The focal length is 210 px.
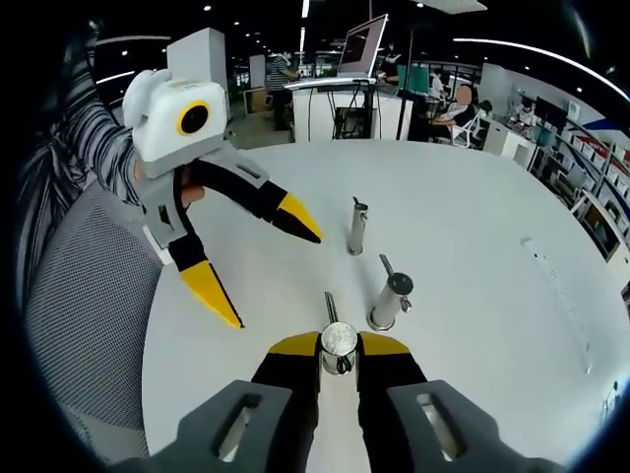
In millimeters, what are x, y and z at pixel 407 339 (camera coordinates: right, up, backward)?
(73, -90, -166)

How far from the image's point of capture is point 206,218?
0.955 feet

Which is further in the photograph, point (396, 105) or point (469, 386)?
point (396, 105)

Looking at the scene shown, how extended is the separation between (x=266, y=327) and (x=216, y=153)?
0.163m

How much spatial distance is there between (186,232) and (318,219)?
190 mm

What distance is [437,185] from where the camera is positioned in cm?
36.0

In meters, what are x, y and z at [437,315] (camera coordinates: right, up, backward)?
(0.111, -0.076, -0.180)

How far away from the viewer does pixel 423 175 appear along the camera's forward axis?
38.8 centimetres

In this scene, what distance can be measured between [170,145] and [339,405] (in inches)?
8.92

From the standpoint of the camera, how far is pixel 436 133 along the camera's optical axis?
1.803 m

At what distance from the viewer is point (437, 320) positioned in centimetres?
17.6

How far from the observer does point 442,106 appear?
179.3 cm

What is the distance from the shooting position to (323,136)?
6.082 ft

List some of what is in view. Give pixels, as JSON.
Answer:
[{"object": "cotter pin", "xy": [330, 305]}]

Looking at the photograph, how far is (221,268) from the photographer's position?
223 millimetres

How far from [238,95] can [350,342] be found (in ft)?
16.095

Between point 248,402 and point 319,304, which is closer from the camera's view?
point 248,402

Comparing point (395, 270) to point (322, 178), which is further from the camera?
point (322, 178)
